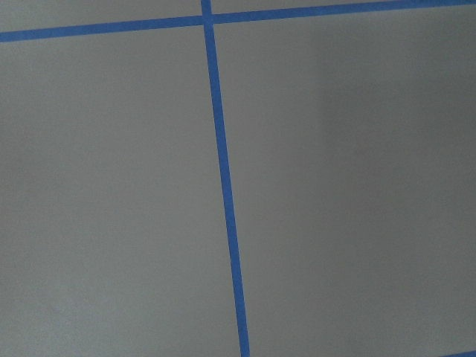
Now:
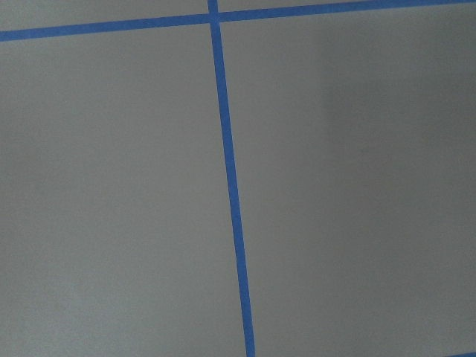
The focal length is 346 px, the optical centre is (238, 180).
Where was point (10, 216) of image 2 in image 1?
[3, 219]
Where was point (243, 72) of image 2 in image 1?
[237, 74]
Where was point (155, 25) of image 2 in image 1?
[149, 27]
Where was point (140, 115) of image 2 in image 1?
[134, 117]
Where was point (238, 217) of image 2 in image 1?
[232, 219]
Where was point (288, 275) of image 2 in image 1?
[283, 276]
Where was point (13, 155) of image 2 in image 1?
[6, 157]
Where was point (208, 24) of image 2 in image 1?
[202, 26]
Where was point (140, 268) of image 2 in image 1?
[135, 271]
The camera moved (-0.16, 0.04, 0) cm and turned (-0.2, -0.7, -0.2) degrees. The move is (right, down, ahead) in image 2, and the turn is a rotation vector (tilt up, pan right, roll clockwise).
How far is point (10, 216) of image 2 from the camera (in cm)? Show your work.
Same point in image 1: (3, 219)
Lens distortion: small
With the camera's turn undone = (3, 219) rotated by (0.2, 0.7, 0.2) degrees = (9, 217)
Shift in x = 9 - 10 = -1 px, too small to triangulate
Depth by eye ≈ 35.4 cm
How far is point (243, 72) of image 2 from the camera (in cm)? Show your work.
Same point in image 1: (237, 74)
Lens distortion: small
With the camera's turn undone = (237, 74) rotated by (0.2, 0.7, 0.2) degrees = (242, 73)
Shift in x = 242 - 243 = -1 px, too small to triangulate
Depth by eye ≈ 36.2 cm
